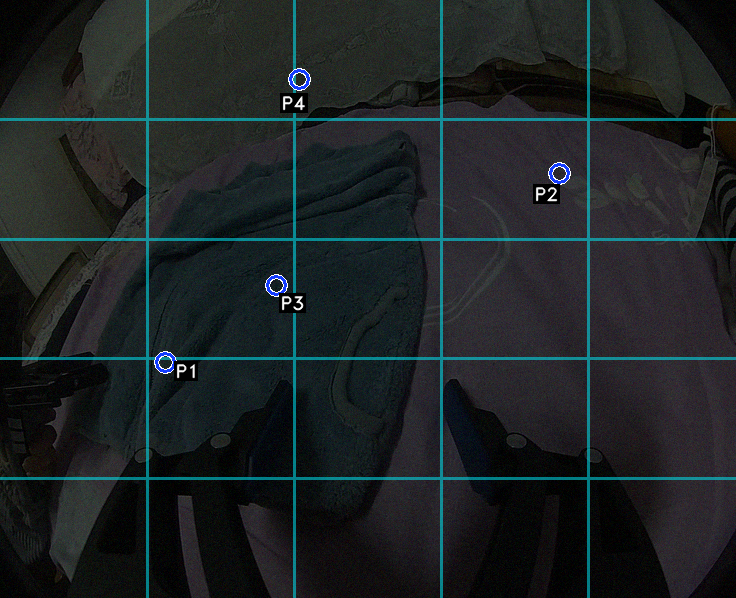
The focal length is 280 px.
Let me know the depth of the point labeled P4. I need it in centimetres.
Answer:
50.3
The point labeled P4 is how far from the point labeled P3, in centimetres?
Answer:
65.4
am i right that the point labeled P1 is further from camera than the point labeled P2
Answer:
no
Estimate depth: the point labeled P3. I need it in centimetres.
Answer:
17.3
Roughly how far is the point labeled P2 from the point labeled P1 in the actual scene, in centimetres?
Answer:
35.4
